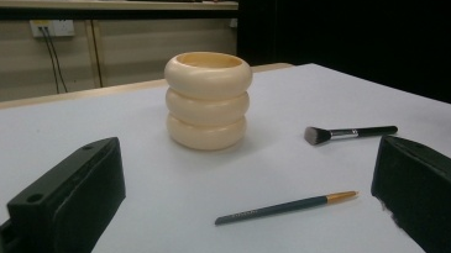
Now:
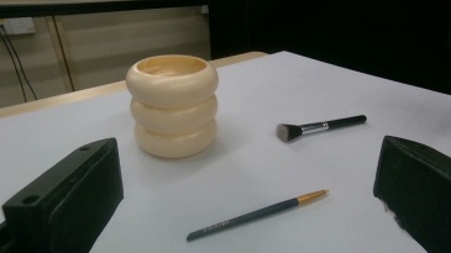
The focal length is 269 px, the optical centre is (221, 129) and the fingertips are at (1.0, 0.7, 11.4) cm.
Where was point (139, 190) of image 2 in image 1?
[168, 176]
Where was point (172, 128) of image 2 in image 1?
[204, 120]
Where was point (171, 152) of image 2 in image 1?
[201, 143]
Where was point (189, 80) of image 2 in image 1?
[225, 74]
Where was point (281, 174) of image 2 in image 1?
[309, 173]
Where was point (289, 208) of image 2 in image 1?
[317, 205]
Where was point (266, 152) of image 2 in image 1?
[294, 152]
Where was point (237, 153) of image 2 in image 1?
[265, 151]
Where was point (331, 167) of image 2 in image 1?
[360, 171]
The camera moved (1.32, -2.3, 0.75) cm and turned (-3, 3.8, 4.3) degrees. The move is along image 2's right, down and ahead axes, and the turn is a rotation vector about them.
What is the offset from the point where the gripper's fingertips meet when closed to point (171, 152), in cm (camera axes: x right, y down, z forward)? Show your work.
In image 1: (201, 143)
Lens distortion: small
With the camera's turn undone = (201, 143) rotated by (3, -3.8, -4.3) degrees = (184, 131)
Parallax in y = 131 - 152 = -21 px
Pixels from centre = 131 - 129 = 2 px
Depth = (focal length * move down - pixels from centre * move ahead) / parallax = (269 * (-2.3) - 2 * 0.75) / (-21) = (-618.7 - 1.5) / (-21) = -620.2 / (-21) = 29.5 cm
Right of the camera = (x - centre x) * depth / focal length = (171 - 221) * 29.5 / 269 = -5.5 cm
Down from the camera = (y - centre y) * depth / focal length = (152 - 129) * 29.5 / 269 = 2.5 cm
Offset = (right, down, depth) - fingertips = (-5.5, 2.5, 29.5) - (1.0, 0.7, 11.4) = (-6.5, 1.8, 18.1) cm
Between the fingers? no
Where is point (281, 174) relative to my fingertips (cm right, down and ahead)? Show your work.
In image 1: (309, 173)
Lens distortion: small
With the camera's turn undone = (309, 173) rotated by (3, -3.8, -4.3) degrees = (292, 152)
Parallax in y = 152 - 174 = -22 px
Pixels from centre = 152 - 129 = 23 px
Depth = (focal length * move down - pixels from centre * move ahead) / parallax = (269 * (-2.3) - 23 * 0.75) / (-22) = (-618.7 - 17.25) / (-22) = -635.95 / (-22) = 28.9 cm
Right of the camera = (x - centre x) * depth / focal length = (281 - 221) * 28.9 / 269 = 6.4 cm
Down from the camera = (y - centre y) * depth / focal length = (174 - 129) * 28.9 / 269 = 4.8 cm
Offset = (right, down, depth) - fingertips = (6.4, 4.8, 28.9) - (1.0, 0.7, 11.4) = (5.4, 4.1, 17.5) cm
Between the fingers? no
